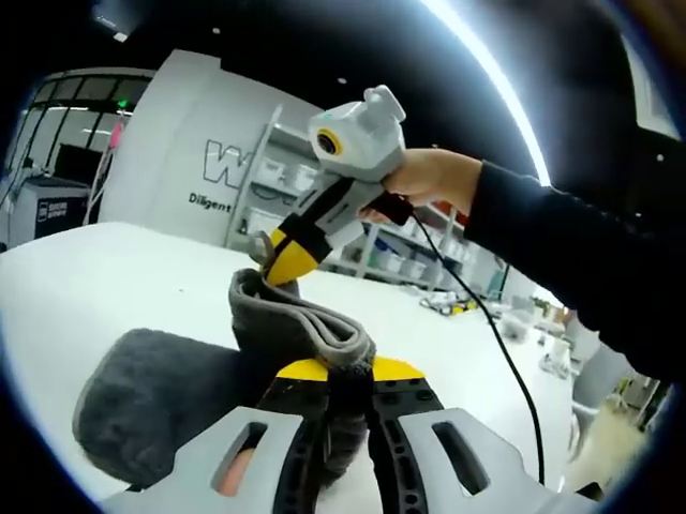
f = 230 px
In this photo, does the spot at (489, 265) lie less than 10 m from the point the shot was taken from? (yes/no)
Yes
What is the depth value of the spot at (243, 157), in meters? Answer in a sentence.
It's about 2.34 m away.
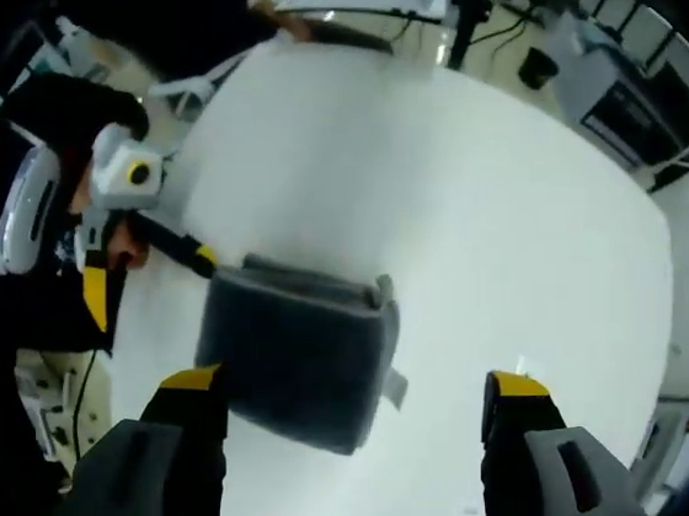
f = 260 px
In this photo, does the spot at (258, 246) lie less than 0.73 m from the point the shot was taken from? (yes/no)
Yes
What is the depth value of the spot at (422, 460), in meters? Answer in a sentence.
It's about 0.24 m away.
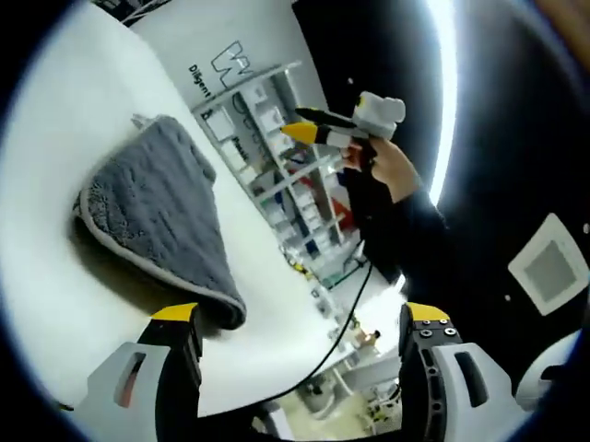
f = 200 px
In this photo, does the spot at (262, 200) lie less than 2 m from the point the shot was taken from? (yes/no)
No
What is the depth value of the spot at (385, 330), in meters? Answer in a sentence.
It's about 4.78 m away.
